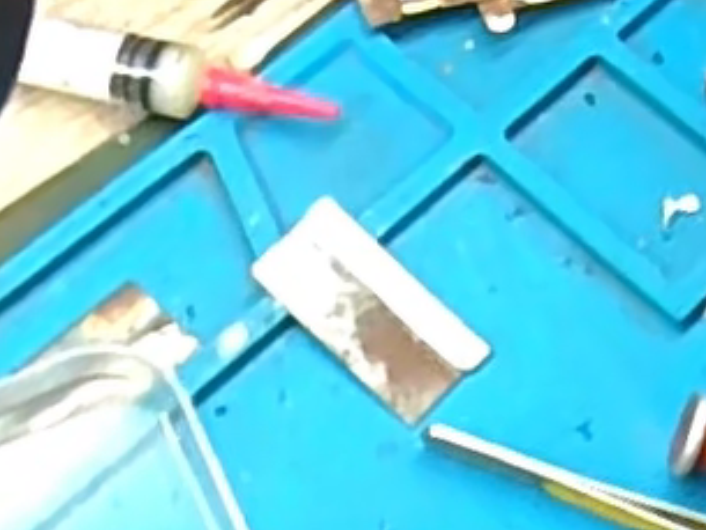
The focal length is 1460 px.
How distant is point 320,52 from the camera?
277 mm

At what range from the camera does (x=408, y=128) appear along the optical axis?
270mm

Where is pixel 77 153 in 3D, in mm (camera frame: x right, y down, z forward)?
(-51, -21, 277)

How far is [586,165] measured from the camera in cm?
27.1

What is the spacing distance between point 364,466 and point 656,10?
10.8 cm

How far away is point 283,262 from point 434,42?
56 mm

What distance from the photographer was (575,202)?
0.27 meters

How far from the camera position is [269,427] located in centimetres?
24.8

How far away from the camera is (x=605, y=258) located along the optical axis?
262mm

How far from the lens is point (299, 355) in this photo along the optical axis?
0.25 meters

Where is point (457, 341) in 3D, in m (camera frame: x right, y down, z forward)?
(0.018, 0.013, 0.254)

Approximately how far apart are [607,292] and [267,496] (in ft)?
0.23

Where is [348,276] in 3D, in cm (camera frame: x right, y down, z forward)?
(-0.1, 0.2, 25.5)

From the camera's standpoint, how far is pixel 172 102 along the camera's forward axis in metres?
0.27

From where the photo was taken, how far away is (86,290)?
10.17 inches
